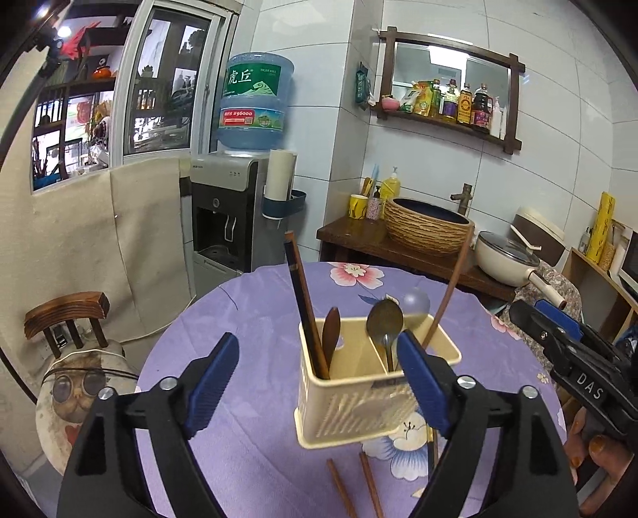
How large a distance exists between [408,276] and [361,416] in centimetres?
51.3

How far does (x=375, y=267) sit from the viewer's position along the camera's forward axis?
26.50 inches

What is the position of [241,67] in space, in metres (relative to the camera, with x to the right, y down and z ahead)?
(-0.266, -0.686, 0.596)

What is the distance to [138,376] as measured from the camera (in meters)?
0.367

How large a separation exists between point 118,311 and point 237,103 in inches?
34.40

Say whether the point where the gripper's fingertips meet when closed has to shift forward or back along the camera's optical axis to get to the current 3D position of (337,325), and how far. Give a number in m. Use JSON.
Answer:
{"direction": "forward", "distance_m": 0.079}

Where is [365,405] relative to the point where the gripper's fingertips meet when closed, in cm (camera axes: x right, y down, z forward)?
(4.0, 8.4, 5.5)

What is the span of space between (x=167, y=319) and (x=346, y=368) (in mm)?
1017

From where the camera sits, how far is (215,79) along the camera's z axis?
2.429 feet

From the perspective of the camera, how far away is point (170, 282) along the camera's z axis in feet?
3.013

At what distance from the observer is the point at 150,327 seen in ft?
2.804

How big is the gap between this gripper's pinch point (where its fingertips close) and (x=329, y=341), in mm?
89

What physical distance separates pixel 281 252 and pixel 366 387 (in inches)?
37.67

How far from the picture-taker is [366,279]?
0.610m

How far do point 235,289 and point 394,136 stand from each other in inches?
41.99

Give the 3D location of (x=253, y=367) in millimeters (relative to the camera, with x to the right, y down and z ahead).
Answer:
(-96, 146, 330)

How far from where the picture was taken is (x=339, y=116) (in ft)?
2.596

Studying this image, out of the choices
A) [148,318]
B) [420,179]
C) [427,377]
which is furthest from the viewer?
[420,179]

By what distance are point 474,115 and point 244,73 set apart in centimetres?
95.3

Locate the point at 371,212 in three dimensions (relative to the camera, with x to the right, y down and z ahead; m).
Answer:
(0.249, -0.268, 1.128)

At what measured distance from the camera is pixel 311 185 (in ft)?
3.075

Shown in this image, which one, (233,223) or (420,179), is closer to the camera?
(233,223)

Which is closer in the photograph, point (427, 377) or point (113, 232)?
point (427, 377)

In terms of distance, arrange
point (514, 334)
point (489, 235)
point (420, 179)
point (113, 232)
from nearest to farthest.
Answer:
1. point (514, 334)
2. point (113, 232)
3. point (489, 235)
4. point (420, 179)

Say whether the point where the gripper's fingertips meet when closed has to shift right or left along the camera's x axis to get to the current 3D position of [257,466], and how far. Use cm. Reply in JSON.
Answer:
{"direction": "left", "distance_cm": 6.7}

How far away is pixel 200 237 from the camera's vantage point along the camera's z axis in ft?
3.075

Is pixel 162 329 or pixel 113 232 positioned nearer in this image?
pixel 113 232
